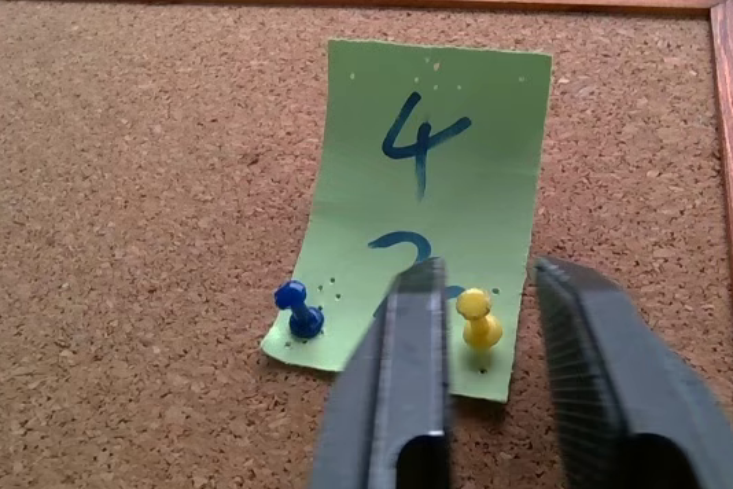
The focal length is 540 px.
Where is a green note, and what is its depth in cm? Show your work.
Location: (420, 217)
Edges: (311, 197), (531, 229)
Size in pixels = √((531 − 311)² + (229 − 197)²) = 222 px
True size ≈ 5.3 cm
Depth = focal length × true size ÷ size in pixels = 540 × 5.3 ÷ 222 = 12.9 cm
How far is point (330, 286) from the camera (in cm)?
12.0
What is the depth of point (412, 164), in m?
0.127
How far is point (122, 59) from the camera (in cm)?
18.4
